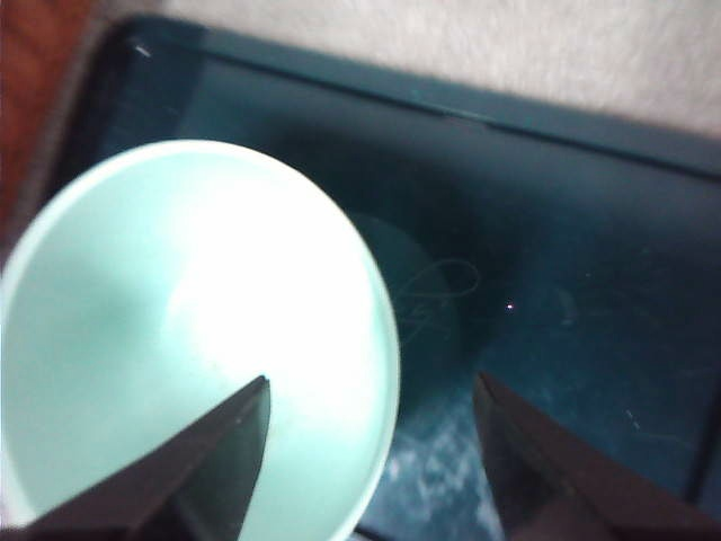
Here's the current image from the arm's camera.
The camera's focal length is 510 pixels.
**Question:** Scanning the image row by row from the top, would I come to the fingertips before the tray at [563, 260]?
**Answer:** no

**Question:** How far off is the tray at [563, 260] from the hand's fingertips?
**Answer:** 3.1 inches

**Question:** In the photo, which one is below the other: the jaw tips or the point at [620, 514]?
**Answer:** the point at [620, 514]

